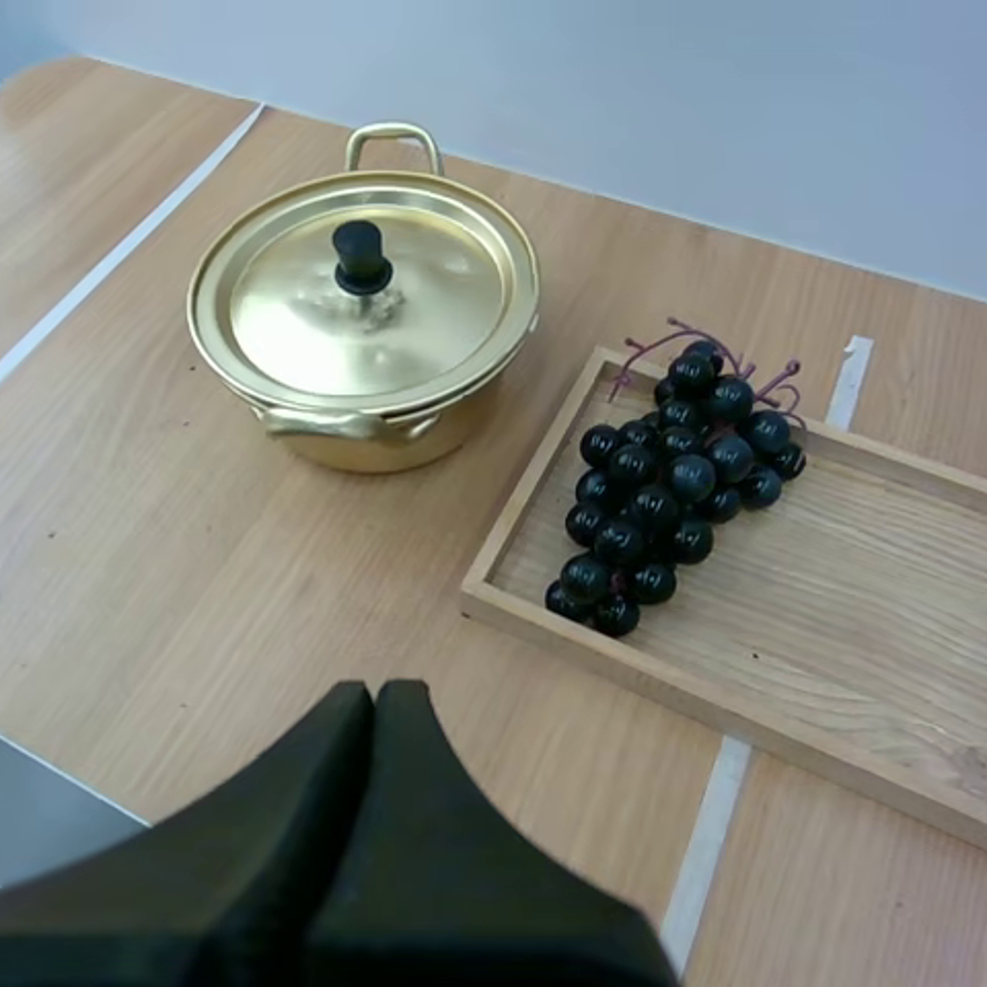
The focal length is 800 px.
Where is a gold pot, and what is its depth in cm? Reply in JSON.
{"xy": [364, 307], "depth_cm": 37.7}
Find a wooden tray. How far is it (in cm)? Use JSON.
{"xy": [903, 628], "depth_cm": 35.2}
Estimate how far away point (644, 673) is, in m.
0.333
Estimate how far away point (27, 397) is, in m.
0.455
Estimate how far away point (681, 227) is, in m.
0.512
